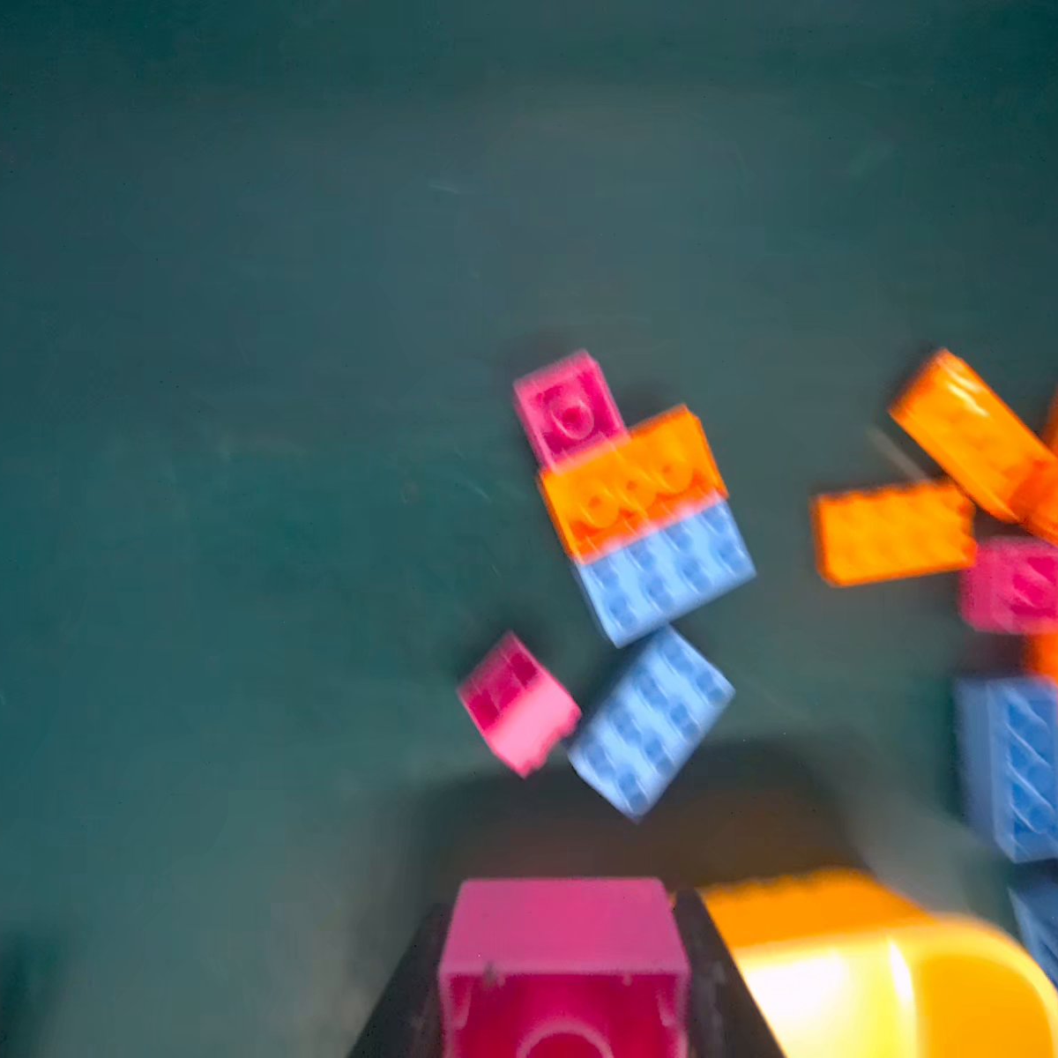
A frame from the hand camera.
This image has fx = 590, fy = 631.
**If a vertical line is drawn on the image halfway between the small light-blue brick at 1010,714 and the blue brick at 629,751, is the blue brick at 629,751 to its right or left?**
Left

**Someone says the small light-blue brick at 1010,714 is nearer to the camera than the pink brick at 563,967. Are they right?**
No

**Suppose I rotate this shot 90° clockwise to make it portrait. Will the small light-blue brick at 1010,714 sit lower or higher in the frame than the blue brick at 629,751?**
Lower

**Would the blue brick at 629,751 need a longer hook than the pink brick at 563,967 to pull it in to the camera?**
Yes

